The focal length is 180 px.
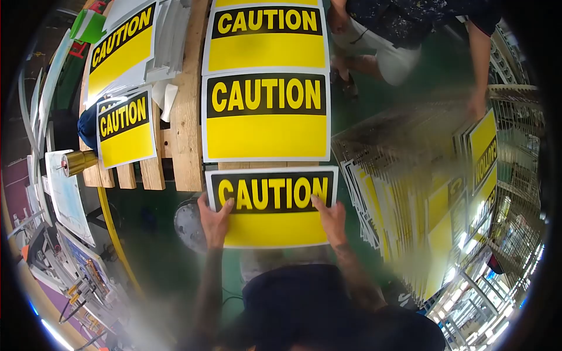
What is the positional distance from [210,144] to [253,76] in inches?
8.58

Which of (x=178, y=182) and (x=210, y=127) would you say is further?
(x=178, y=182)

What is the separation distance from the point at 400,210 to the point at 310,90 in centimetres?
52.5

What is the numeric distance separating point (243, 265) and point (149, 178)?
18.43 inches

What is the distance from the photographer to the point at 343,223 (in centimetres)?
45.3

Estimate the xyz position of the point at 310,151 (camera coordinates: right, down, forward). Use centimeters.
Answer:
(9.4, -6.8, 47.4)

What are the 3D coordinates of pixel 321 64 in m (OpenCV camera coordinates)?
(0.124, -0.304, 0.407)

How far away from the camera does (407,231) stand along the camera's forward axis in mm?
538

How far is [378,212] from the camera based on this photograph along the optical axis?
0.772m

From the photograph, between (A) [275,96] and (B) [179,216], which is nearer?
(A) [275,96]

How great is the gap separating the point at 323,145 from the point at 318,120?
0.228 ft

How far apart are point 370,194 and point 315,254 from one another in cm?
41.7

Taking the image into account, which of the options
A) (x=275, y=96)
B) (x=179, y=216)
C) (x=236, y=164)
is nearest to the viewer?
(x=275, y=96)

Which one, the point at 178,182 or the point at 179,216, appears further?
the point at 179,216

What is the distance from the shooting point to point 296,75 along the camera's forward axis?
417 millimetres

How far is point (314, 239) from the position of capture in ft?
1.717

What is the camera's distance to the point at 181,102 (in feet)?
1.517

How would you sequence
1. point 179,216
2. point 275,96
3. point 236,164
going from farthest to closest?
point 179,216 > point 236,164 > point 275,96

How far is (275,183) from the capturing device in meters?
0.463

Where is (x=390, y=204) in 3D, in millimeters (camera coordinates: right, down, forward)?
(462, 112, 609)

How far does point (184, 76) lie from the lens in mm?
438

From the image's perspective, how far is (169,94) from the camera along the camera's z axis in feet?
1.481

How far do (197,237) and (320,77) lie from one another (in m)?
0.799
